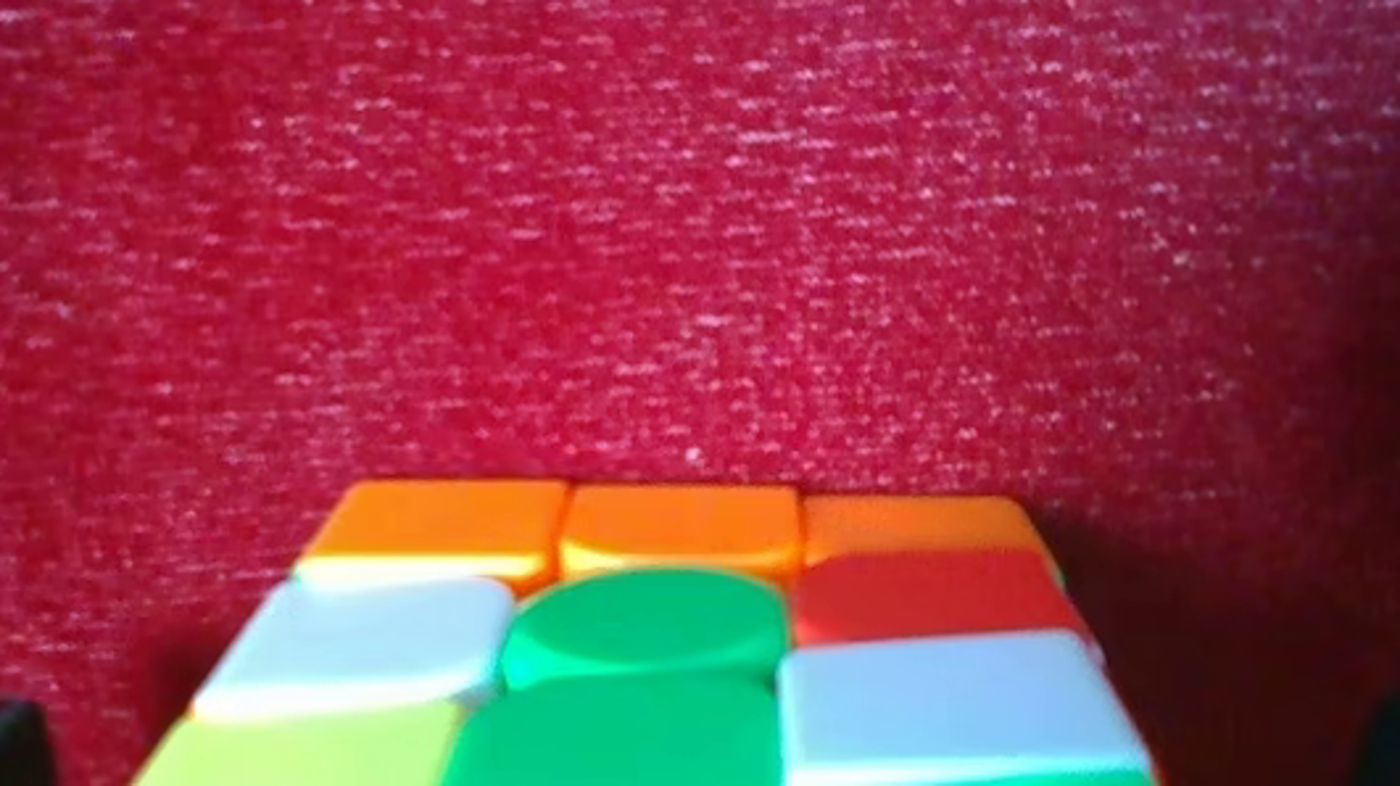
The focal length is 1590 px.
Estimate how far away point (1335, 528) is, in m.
0.132
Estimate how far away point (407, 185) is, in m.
0.126
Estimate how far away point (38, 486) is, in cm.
13.1
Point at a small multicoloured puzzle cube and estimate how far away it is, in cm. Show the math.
Position in the image: (552, 760)
Edges: (151, 759), (1150, 759)
Size in pixels = 1150 - 151 = 999 px
Physical size: about 5.3 cm
Distance = focal length * physical size / size in pixels = 1590 * 5.3 / 999 = 8.4 cm
